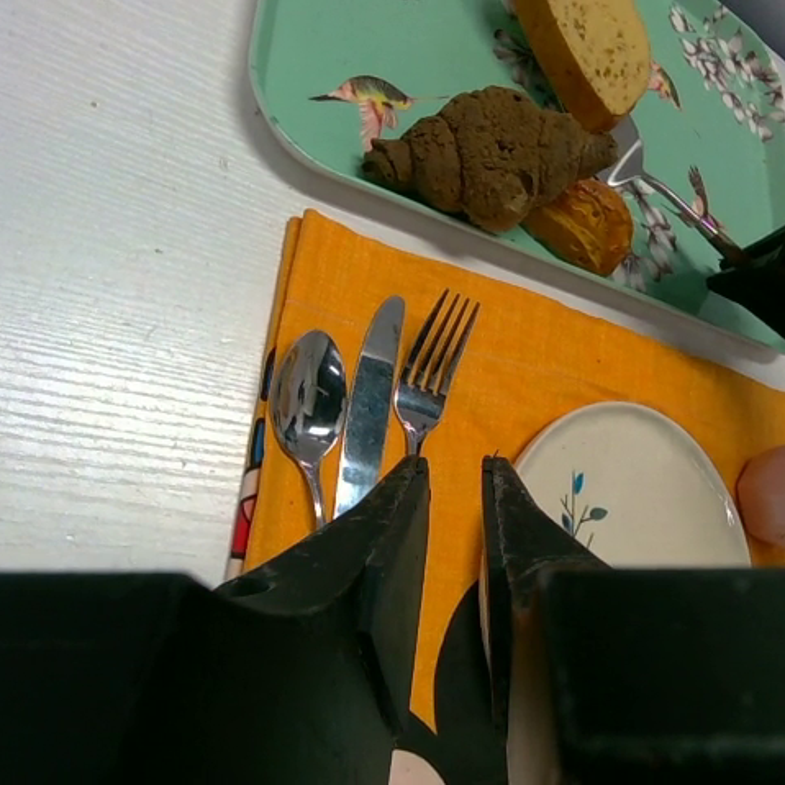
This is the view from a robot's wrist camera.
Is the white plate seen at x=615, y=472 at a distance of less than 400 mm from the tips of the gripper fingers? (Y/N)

Y

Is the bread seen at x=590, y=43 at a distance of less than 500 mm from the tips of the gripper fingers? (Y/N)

Y

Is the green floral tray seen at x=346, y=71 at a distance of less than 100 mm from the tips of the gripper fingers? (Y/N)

N

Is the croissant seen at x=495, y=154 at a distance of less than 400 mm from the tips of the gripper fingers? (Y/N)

Y

